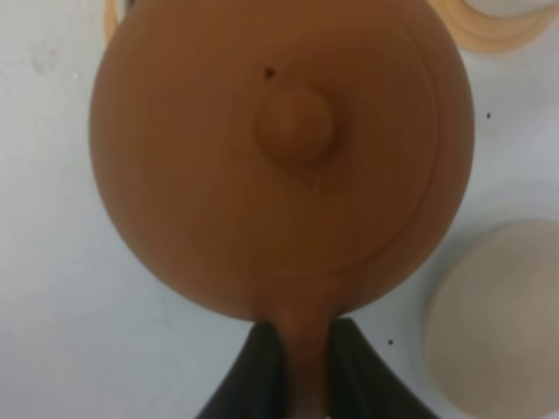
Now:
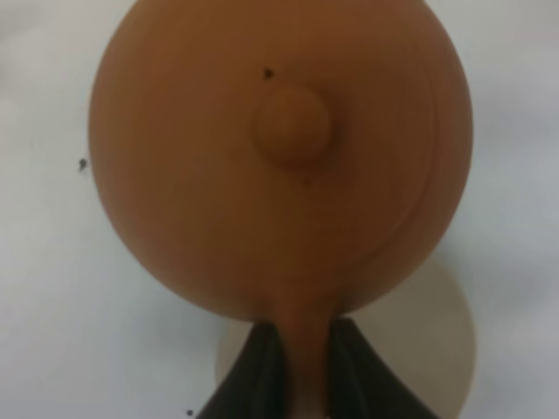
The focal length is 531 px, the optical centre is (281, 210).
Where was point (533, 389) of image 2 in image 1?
out of view
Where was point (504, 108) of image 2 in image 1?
out of view
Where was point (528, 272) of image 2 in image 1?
out of view
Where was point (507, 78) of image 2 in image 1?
out of view
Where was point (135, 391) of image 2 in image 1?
hidden
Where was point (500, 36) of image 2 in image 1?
out of view
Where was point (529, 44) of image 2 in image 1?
out of view
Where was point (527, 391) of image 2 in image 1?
out of view
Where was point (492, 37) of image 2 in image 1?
out of view
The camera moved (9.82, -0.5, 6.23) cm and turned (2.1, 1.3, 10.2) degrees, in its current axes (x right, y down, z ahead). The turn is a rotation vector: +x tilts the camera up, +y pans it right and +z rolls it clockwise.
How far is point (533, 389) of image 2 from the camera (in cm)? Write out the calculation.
In image 1: out of view, so can't triangulate
Estimated depth ≈ 26.8 cm
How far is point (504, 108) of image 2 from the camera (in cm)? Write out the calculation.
In image 1: out of view, so can't triangulate
Estimated depth ≈ 26.2 cm
